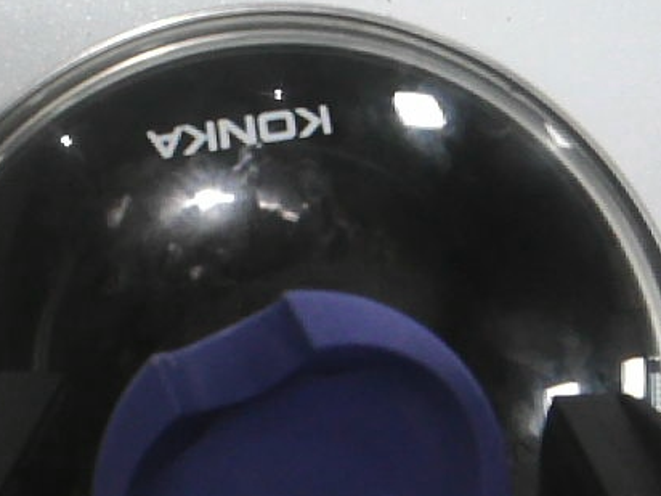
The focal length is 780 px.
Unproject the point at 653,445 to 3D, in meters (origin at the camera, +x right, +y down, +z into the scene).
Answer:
(0.038, 0.023, 0.093)

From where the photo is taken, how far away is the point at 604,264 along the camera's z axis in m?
0.167

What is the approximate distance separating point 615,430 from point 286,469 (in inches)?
1.81

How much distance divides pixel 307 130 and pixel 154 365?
2.52 inches

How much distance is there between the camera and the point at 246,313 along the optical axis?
0.493ft

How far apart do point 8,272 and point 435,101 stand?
0.092 meters

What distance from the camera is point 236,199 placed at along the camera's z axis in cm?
15.3

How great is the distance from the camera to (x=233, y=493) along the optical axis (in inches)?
4.50

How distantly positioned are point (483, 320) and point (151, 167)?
7.3cm

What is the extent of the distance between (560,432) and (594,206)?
0.077 meters

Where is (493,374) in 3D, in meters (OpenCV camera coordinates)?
(0.033, 0.025, 0.159)

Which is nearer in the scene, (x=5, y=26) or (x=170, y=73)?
(x=170, y=73)

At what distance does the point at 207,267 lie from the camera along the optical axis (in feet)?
0.496

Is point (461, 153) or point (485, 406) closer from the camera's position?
point (485, 406)

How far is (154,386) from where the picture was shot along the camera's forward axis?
110 mm

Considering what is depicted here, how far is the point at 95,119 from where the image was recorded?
0.157m

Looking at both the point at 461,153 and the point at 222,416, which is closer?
the point at 222,416

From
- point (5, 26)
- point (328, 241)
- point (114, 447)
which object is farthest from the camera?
point (5, 26)

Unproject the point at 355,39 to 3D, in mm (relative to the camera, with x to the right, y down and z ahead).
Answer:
(5, -43, 161)

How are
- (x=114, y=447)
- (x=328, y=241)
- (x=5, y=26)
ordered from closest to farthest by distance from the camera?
1. (x=114, y=447)
2. (x=328, y=241)
3. (x=5, y=26)

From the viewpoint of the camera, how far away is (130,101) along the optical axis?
15.7 centimetres

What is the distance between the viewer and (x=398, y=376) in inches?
4.54
